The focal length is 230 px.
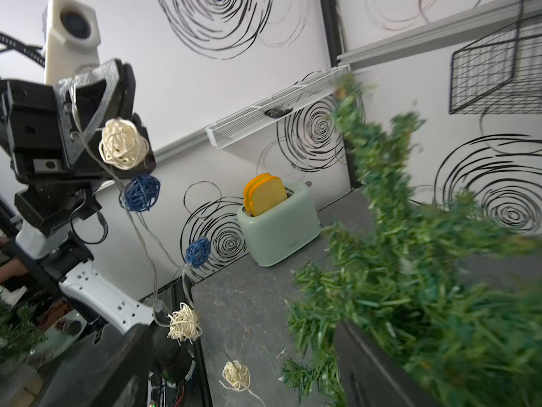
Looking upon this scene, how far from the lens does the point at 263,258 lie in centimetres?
65.7

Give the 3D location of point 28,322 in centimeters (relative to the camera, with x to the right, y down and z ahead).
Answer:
(-63.9, 29.3, 52.1)

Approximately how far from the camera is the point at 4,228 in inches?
18.93

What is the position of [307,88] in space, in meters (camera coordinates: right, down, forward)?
(0.104, -0.322, 0.700)

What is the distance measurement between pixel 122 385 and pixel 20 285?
5.188 feet

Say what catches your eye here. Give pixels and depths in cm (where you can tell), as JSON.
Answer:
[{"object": "mint-green toaster", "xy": [276, 225], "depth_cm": 62.6}, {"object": "string lights", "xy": [123, 148]}]

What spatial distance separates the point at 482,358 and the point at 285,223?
51.9 cm

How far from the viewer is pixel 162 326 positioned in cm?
43.3

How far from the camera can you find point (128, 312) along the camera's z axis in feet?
1.335

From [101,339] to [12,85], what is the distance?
2.423ft

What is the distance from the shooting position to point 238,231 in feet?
2.648

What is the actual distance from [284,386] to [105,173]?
447 mm

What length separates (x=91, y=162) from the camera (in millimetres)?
158

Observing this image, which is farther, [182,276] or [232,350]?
[182,276]

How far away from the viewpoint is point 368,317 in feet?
0.475

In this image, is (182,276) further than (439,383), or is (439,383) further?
(182,276)

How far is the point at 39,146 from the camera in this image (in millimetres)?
149

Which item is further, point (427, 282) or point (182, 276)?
point (182, 276)
